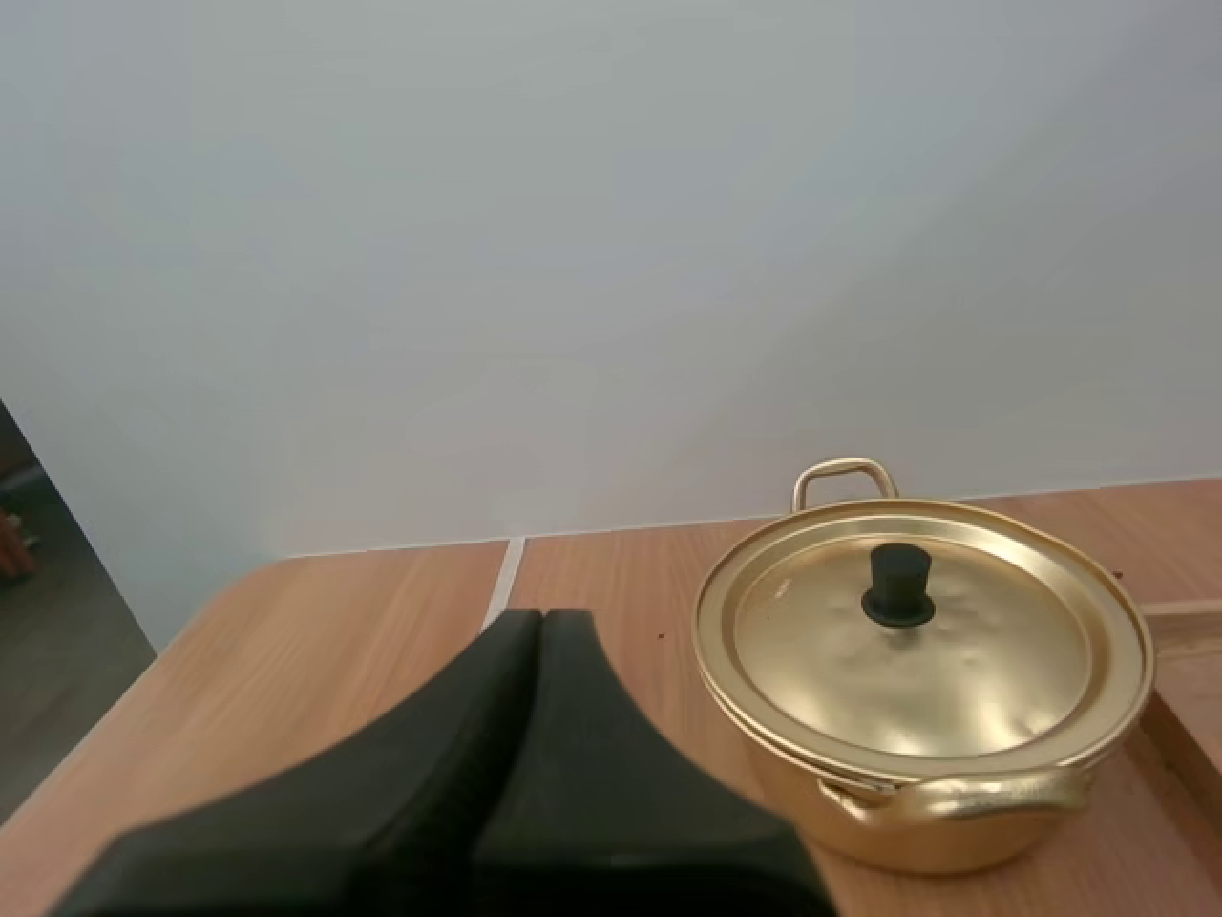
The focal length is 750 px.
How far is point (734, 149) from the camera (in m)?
0.411
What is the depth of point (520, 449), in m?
0.508
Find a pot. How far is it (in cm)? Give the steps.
Position in the image: (930, 669)
Opposite edges: (705, 585), (1098, 764)
Size in the image = √((1098 − 705)² + (764 − 585)²) = 432 px
Real size ≈ 15.9 cm
Depth = focal length × real size / size in the image = 750 × 15.9 / 432 = 27.6 cm
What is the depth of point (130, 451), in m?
0.529
